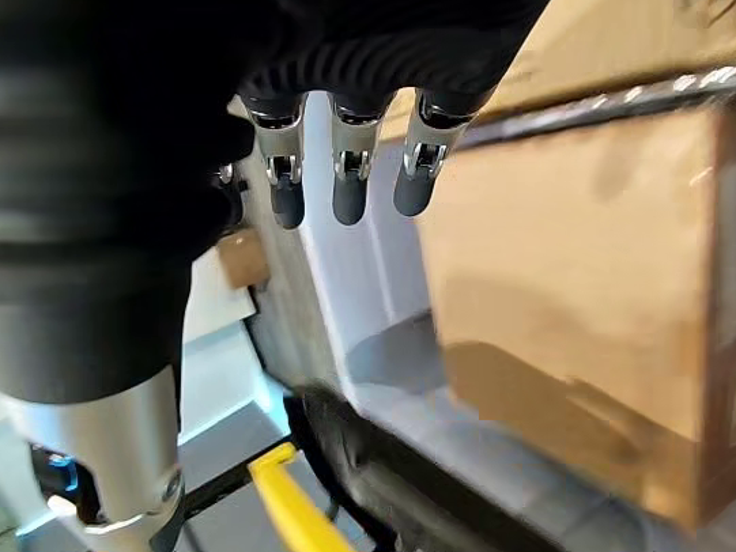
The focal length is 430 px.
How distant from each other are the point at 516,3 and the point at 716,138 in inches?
8.97

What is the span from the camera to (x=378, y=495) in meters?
0.336

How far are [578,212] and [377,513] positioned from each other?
0.890ft

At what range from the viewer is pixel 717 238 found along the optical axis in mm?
253

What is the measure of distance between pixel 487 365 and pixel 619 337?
14.4cm

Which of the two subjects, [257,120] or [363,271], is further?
[363,271]

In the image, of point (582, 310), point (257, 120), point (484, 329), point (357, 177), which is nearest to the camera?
point (257, 120)

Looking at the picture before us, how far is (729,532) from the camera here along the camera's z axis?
321 mm

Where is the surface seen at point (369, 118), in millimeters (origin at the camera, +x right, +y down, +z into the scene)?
(0, -46, 127)

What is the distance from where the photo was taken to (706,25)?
20.1cm

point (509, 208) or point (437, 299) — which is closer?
point (509, 208)

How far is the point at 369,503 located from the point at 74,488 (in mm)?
316

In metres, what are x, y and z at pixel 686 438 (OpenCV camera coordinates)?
(0.211, 0.109, 0.305)

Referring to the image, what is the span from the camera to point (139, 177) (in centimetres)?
5.0

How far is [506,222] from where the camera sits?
36.6 centimetres

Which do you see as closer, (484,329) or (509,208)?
(509,208)

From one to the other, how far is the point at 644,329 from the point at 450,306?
182mm

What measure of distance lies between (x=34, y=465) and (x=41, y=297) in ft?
0.136

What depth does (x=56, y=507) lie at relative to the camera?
0.253 feet

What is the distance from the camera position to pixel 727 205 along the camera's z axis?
0.246m

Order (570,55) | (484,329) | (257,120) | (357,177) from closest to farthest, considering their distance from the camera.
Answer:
(257,120)
(357,177)
(570,55)
(484,329)

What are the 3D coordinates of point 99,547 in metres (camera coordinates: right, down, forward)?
(-0.059, 0.060, 0.088)

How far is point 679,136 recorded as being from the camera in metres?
0.249
